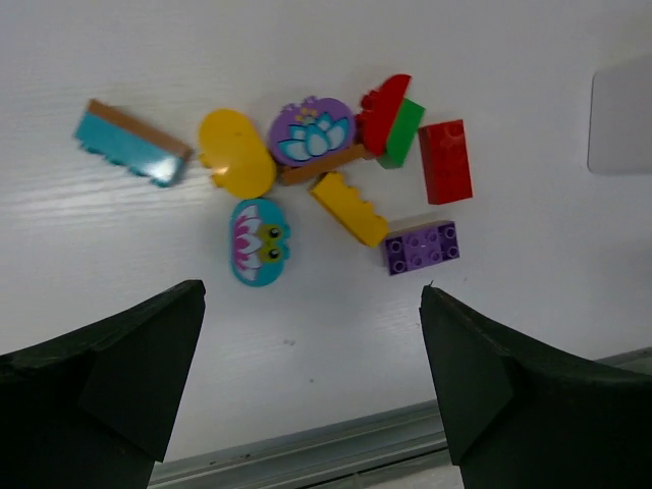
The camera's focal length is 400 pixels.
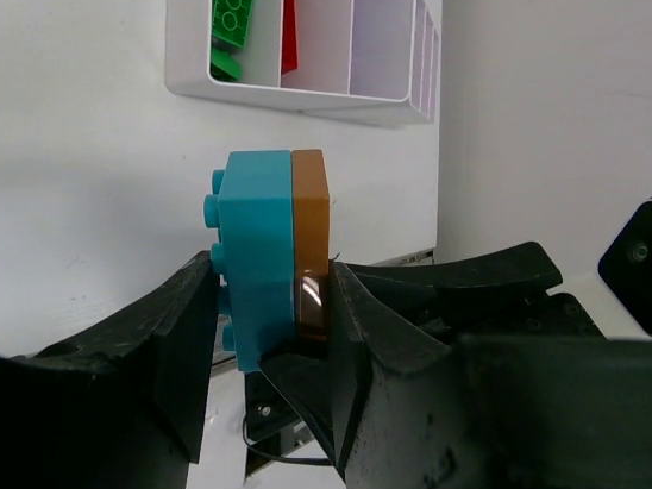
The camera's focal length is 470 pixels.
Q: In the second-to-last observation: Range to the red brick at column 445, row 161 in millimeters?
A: ~317 mm
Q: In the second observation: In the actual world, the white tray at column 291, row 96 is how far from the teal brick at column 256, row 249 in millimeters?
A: ~263 mm
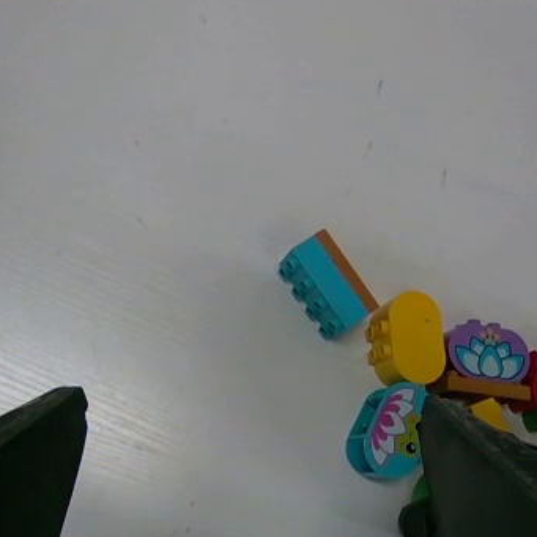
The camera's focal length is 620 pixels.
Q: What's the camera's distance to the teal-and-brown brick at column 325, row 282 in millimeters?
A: ~394 mm
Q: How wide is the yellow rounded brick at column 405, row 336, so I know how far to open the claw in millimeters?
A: ~50 mm
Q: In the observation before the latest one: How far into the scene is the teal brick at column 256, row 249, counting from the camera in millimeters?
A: ~133 mm
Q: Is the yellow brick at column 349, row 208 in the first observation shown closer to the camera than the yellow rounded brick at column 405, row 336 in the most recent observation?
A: yep
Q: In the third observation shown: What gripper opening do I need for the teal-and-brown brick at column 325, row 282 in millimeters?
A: ~39 mm
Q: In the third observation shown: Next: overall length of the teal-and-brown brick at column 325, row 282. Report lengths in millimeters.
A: ~62 mm
